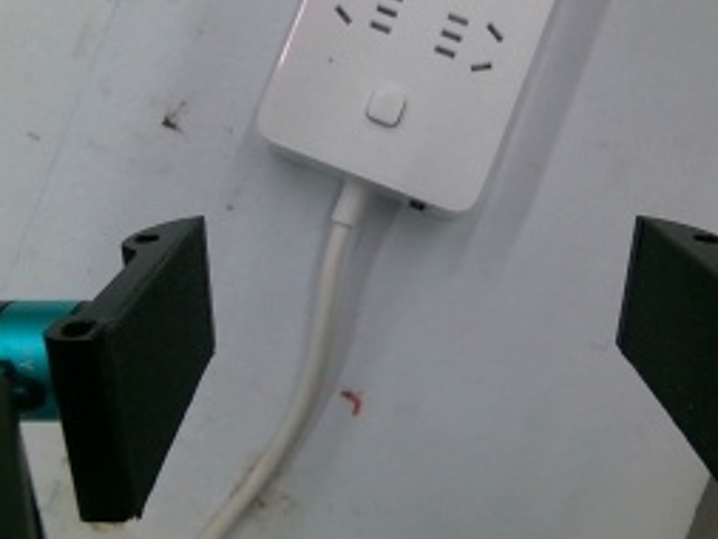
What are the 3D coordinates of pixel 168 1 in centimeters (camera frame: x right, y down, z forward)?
(-7.9, -11.1, 25.2)

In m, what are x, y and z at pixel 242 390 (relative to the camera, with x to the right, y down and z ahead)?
(-0.048, 0.049, 0.254)

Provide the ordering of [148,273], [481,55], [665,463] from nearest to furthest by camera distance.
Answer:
[148,273]
[481,55]
[665,463]

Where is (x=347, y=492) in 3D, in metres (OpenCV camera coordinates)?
(-0.005, 0.090, 0.253)

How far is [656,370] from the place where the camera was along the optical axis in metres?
0.105

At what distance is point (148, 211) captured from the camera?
0.833 ft

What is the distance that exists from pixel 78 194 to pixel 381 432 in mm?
159

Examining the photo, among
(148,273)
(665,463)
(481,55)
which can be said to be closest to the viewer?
(148,273)

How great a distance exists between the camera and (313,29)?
222 mm

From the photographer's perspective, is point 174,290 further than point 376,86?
No

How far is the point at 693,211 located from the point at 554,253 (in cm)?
5.9

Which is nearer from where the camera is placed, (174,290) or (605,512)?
(174,290)

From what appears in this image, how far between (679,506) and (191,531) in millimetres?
199

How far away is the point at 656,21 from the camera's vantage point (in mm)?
247

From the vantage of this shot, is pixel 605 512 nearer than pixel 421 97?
No

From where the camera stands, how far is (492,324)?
0.822 feet

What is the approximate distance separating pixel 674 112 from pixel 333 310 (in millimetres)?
160

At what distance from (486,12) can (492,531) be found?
0.663 ft

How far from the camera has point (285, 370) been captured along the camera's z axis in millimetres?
253

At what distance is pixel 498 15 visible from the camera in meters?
0.220

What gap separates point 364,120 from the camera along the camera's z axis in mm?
222

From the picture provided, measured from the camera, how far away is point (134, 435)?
80 mm

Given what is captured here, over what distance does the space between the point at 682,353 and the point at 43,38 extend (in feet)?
0.870
